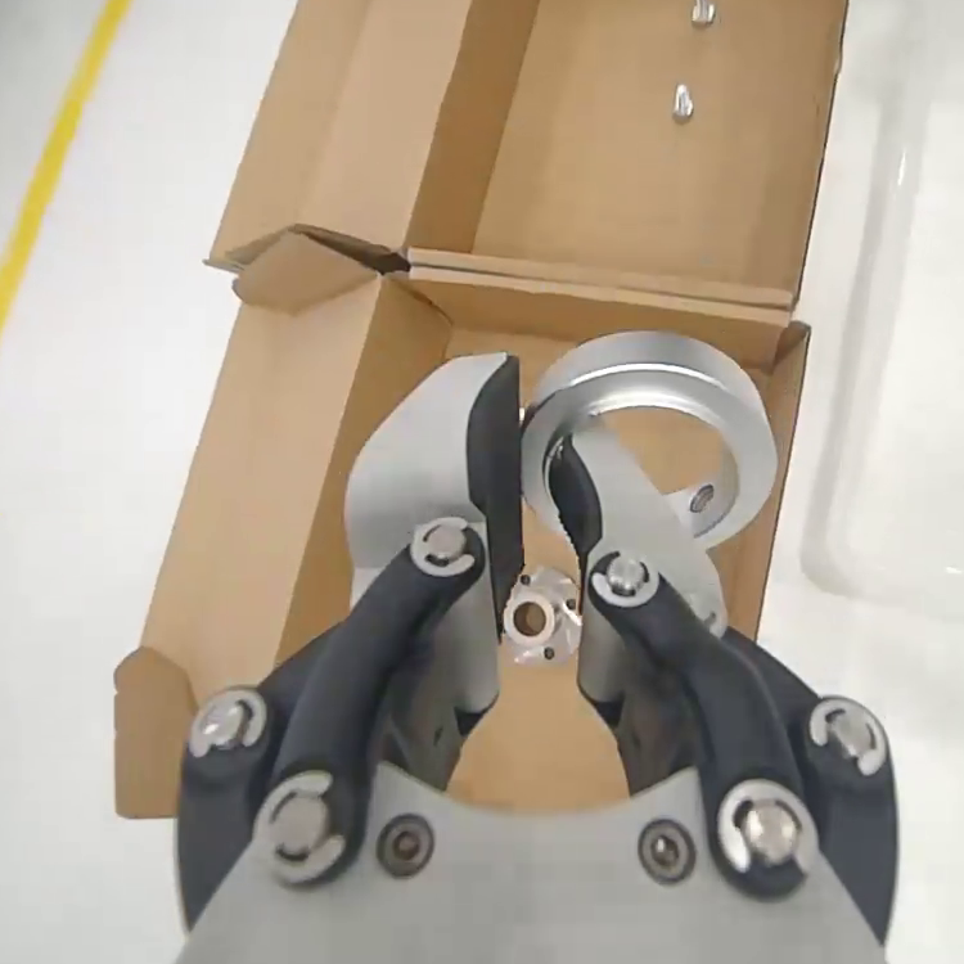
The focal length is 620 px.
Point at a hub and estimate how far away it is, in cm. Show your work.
Position in the image: (534, 624)
Edge pixels: (541, 568), (541, 663)
Size in the image = 663 - 568 = 95 px
True size: about 5.2 cm
Distance from the camera = focal length * true size / size in the image = 620 * 5.2 / 95 = 33.9 cm
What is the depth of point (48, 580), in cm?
130.9
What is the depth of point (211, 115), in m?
1.455
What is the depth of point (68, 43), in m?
1.654
